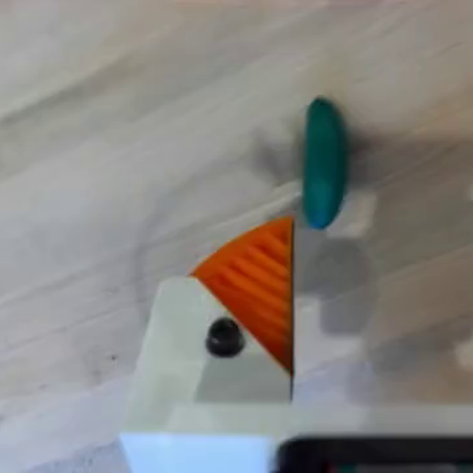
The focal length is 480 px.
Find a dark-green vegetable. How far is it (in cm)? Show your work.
Position in the image: (325, 160)
Endpoints: (322, 229), (329, 101)
Size in the image = √((329 − 322)² + (229 − 101)²) = 128 px
True size ≈ 8.8 cm
Depth = focal length × true size ÷ size in the image = 480 × 8.8 ÷ 128 = 33.0 cm
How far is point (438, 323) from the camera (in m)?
0.348
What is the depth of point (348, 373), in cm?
35.6
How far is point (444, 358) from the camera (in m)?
0.348
